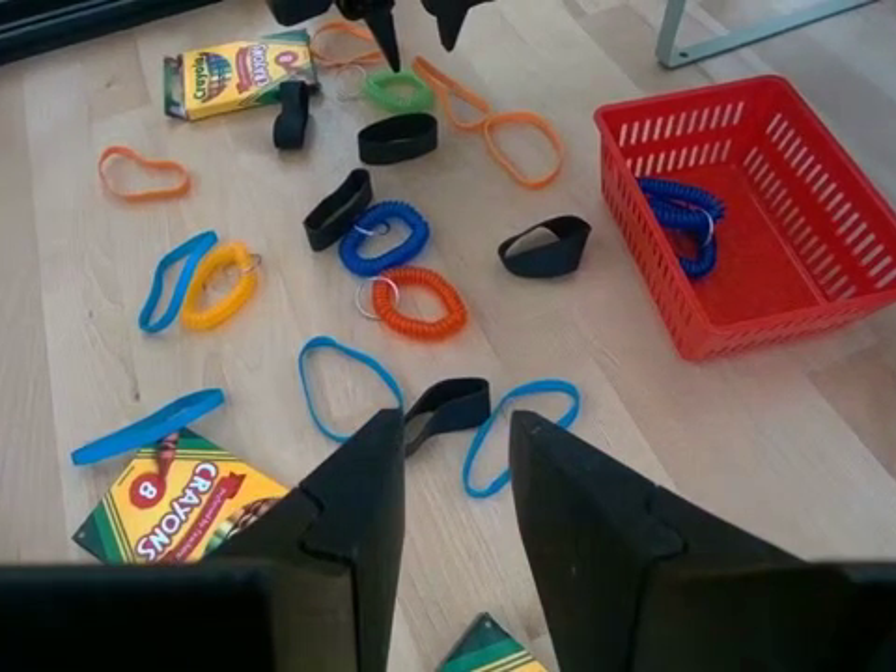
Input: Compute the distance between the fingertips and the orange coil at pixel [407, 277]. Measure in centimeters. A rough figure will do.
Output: It's 25cm.
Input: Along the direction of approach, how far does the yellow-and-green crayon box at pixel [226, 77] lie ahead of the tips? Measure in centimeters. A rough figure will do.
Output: 39cm.
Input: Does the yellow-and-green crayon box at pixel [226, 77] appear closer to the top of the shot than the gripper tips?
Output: Yes.
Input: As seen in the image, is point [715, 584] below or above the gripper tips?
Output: In the image, point [715, 584] is below the gripper tips.
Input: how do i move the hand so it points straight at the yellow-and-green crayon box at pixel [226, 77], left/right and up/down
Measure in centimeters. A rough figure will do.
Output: Shift it 15cm left and 8cm up.
